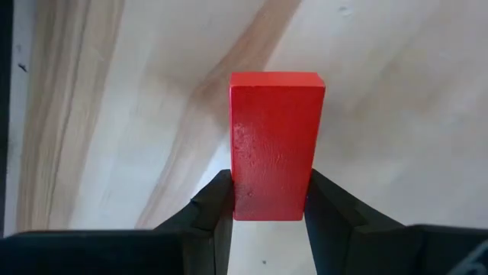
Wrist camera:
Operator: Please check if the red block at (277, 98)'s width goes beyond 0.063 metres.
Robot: No
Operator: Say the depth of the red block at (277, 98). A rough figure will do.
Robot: 0.08 metres
